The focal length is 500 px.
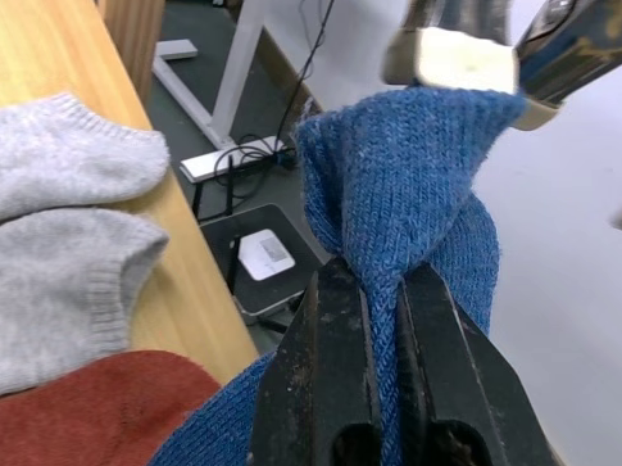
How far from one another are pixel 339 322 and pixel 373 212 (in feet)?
0.068

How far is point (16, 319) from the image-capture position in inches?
8.22

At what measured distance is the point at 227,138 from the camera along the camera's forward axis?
1.223 metres

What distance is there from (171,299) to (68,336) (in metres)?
0.055

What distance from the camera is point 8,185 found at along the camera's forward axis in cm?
24.4

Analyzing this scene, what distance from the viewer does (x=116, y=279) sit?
0.221 metres

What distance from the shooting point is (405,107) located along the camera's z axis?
8.7cm

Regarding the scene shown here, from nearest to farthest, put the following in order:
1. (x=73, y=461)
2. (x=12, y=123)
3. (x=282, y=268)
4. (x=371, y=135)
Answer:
(x=371, y=135)
(x=73, y=461)
(x=12, y=123)
(x=282, y=268)

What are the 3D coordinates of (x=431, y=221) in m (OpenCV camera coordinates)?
(0.020, -0.002, 0.084)

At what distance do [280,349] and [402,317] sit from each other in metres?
0.019

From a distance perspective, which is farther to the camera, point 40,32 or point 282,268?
point 282,268

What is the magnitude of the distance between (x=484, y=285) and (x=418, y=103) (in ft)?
0.135

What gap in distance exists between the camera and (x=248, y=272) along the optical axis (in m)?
1.005

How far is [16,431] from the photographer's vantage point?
0.611ft

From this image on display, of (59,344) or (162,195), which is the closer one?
(59,344)

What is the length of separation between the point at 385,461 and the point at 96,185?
0.235 meters

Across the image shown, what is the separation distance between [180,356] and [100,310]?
0.039 meters

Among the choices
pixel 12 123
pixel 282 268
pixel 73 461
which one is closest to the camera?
pixel 73 461

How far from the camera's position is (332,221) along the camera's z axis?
94mm

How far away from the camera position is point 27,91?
0.320m

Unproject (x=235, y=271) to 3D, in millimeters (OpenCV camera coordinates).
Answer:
(-148, 75, 995)

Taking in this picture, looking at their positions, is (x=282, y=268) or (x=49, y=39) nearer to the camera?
(x=49, y=39)

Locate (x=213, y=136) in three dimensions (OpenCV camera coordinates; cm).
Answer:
(-23.6, -23.4, 121.7)
